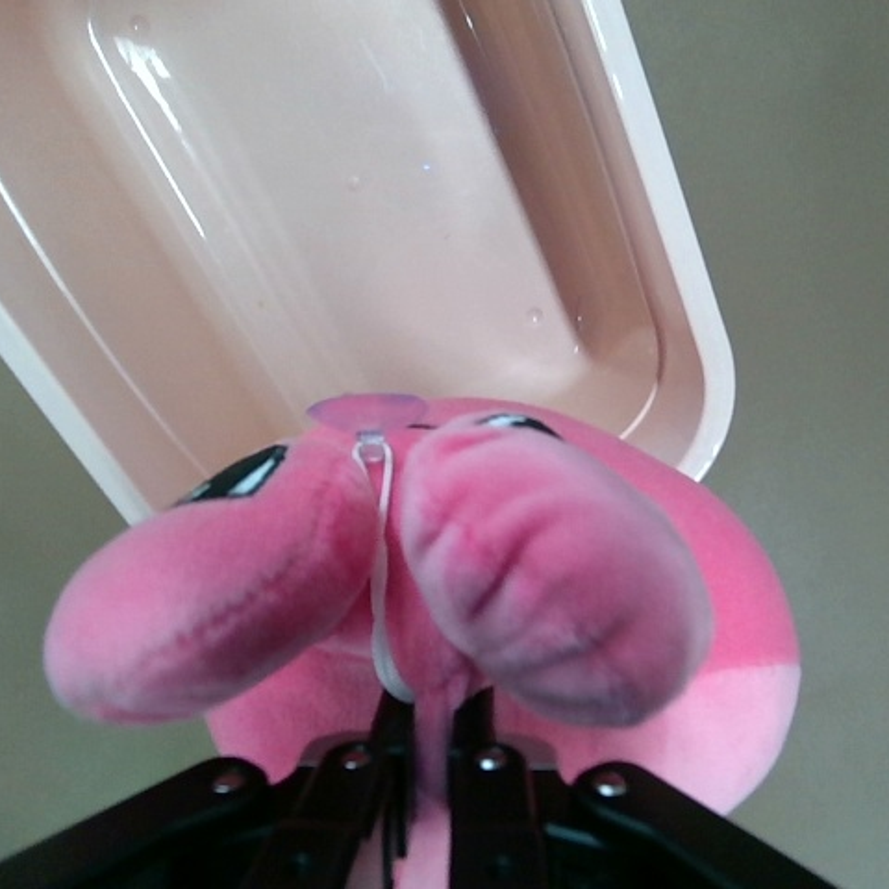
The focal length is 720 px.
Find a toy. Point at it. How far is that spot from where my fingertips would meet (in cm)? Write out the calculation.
Where the fingertips would meet: at (446, 708), depth ≈ 16.4 cm
Toy: at (438, 550), depth ≈ 12.8 cm
Ahead = object depth - fingertip depth = 12.8 - 16.4 = -3.6 cm
Right of the fingertips ≈ 0.1 cm
Down from the fingertips ≈ -4.1 cm
Straight-line distance = sqrt(ahead^2 + right^2 + down^2) = sqrt((-3.6)^2 + 0.1^2 + (-4.1)^2) = 5.5 cm
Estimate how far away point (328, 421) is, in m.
0.164
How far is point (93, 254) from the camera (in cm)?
34.5
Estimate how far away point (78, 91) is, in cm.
34.0
